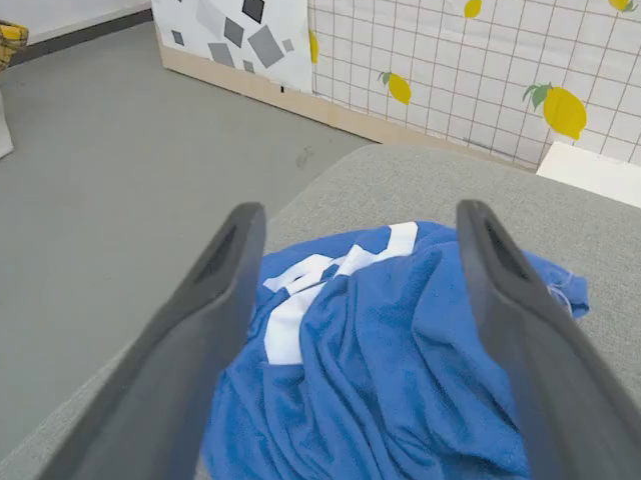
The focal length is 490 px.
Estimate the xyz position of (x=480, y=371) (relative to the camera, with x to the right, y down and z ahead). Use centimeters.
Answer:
(6.6, 5.4, 20.6)

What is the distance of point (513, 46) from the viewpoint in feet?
2.787

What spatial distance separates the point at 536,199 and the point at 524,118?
58.1cm

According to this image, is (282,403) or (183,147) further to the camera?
(183,147)

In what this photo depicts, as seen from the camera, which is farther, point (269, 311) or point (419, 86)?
point (419, 86)

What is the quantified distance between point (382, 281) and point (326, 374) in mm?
52

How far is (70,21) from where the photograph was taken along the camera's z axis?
1609 millimetres

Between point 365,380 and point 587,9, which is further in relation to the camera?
point 587,9

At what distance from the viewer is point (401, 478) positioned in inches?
8.34

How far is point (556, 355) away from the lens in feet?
0.227

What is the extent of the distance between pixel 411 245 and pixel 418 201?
163 millimetres

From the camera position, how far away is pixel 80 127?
4.143 feet

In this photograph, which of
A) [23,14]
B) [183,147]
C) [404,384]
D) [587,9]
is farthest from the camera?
[23,14]

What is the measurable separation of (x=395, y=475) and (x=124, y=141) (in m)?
1.172

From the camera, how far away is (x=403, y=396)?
0.224 m

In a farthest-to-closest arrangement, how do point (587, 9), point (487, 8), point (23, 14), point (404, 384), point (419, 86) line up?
point (23, 14) → point (419, 86) → point (487, 8) → point (587, 9) → point (404, 384)

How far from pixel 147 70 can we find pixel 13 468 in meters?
1.469

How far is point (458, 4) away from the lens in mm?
860

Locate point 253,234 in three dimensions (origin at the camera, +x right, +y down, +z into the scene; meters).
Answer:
(-0.013, -0.001, 0.099)

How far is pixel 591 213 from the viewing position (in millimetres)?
403

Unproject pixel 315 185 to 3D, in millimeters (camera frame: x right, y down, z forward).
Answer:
(-4, -53, 464)

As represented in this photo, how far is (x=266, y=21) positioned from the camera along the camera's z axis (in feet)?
3.760

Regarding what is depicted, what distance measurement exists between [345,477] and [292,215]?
9.55 inches
